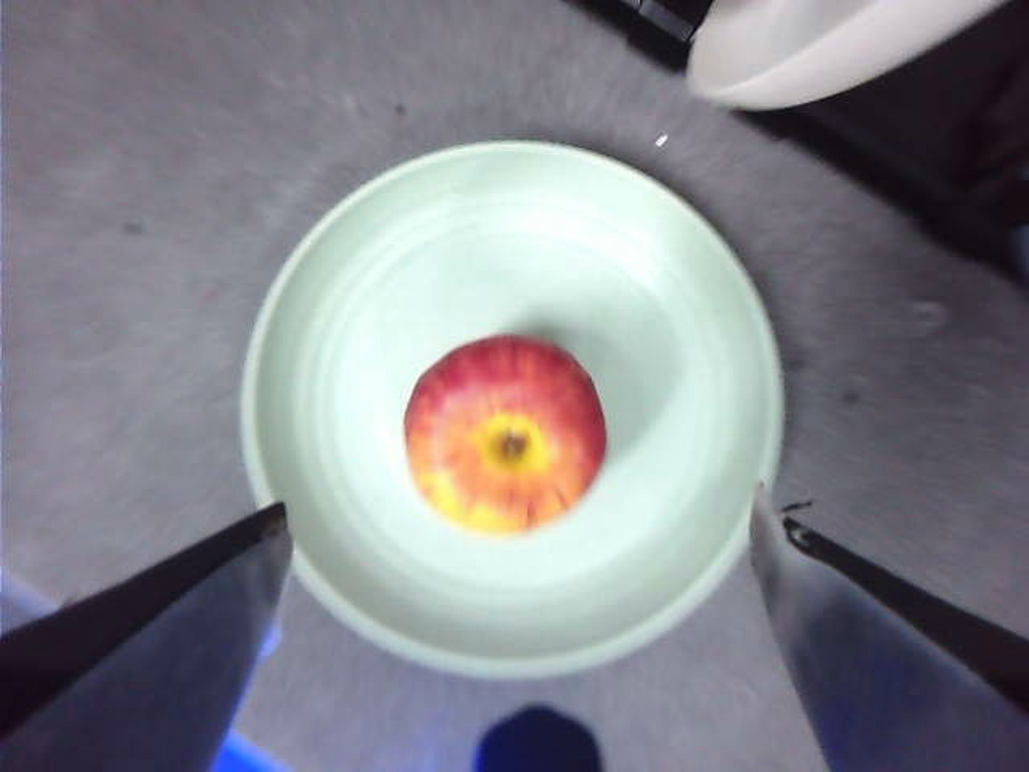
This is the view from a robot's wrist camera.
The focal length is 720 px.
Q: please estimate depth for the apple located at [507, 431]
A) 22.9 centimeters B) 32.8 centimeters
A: A
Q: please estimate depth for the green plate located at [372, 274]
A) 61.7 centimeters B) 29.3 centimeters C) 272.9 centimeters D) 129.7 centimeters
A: B
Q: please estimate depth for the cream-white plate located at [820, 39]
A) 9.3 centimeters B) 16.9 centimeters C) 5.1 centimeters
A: B
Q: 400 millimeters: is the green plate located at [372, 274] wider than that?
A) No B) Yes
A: A
